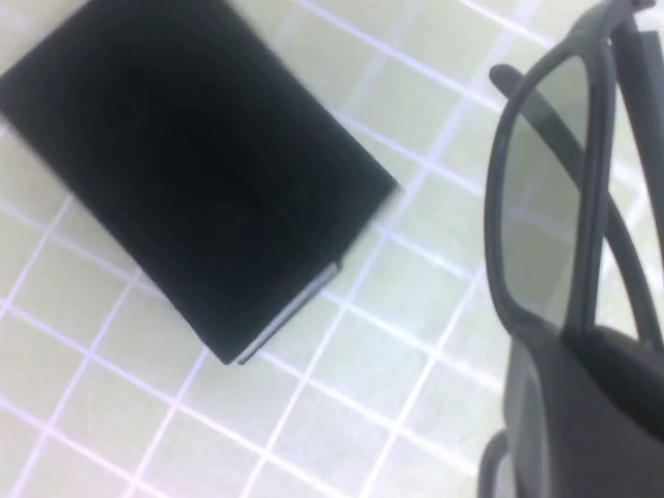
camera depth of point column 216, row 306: 27 cm.
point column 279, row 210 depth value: 28 cm.
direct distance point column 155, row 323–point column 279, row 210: 8 cm.
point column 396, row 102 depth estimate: 30 cm.
